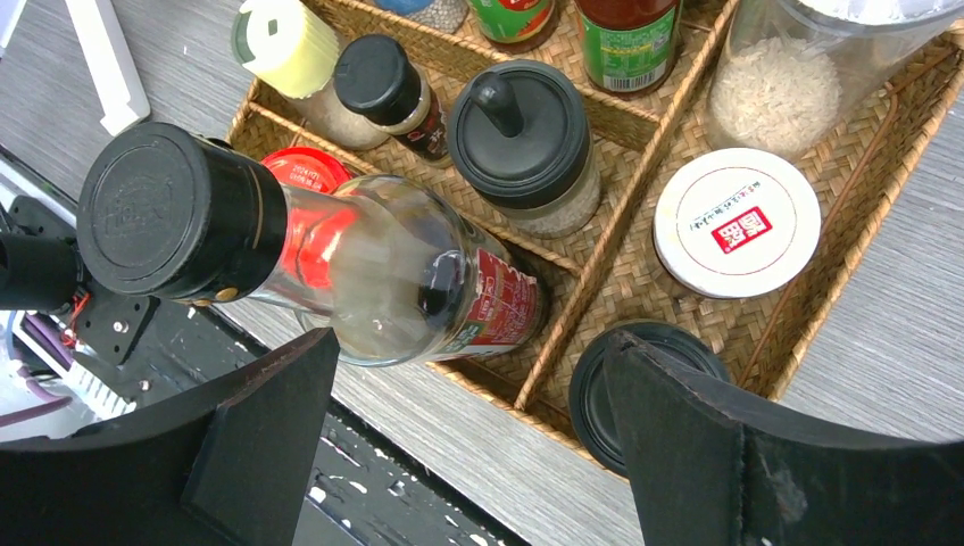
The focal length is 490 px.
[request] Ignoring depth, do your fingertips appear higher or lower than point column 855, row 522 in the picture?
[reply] Higher.
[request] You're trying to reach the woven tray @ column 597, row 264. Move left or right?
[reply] Right.
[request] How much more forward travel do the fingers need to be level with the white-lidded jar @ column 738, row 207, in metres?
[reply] 0.066 m.
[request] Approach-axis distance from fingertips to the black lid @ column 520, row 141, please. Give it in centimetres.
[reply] 9.7 cm.
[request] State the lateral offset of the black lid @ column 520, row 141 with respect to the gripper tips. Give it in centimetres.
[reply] Right by 2.2 cm.
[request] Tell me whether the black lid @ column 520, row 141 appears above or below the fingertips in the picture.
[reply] Above.
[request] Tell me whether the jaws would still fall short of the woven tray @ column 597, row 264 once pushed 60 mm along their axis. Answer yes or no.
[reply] Yes.
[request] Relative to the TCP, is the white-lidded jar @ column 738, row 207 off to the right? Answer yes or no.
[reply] Yes.
